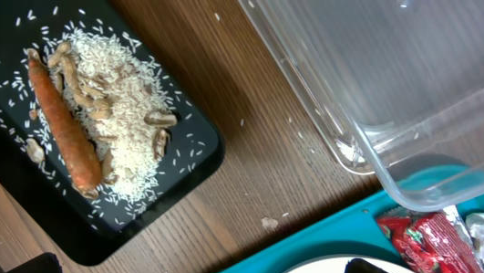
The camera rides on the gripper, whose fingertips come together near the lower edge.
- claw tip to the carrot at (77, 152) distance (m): 0.202
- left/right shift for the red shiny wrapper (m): 0.177 to the right
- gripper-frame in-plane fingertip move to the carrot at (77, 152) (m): 0.110 to the left, 0.032 down
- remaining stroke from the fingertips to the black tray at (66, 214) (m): 0.180
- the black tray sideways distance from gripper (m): 0.141 to the left
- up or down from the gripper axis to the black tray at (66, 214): down
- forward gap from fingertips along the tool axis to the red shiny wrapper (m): 0.106
